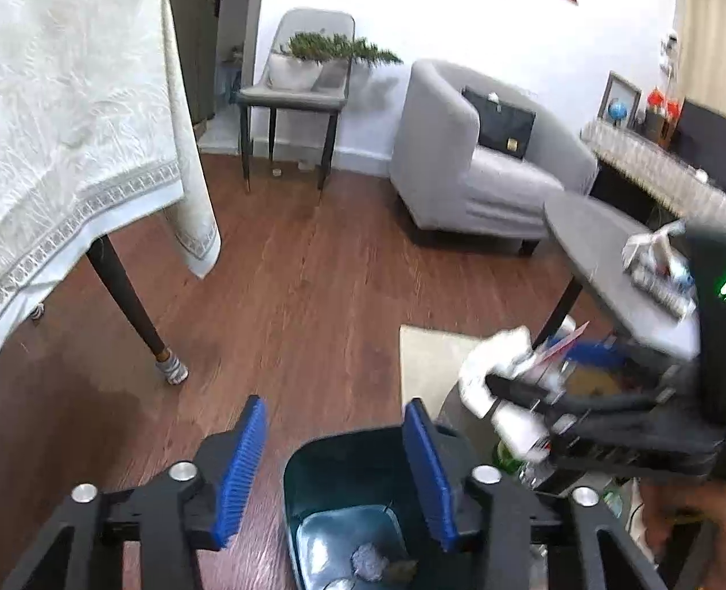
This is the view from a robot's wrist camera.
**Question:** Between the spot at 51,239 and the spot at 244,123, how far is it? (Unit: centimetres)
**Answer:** That's roughly 118.2 cm.

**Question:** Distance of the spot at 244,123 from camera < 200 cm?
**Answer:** yes

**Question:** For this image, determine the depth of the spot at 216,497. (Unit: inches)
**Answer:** About 2.7 in from the camera.

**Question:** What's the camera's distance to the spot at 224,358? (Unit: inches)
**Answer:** 29.2 in, roughly.

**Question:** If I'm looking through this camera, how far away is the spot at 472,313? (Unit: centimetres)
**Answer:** Estimated at 103.8 cm.

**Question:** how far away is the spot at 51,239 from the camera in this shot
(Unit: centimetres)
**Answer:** 21.9 cm.

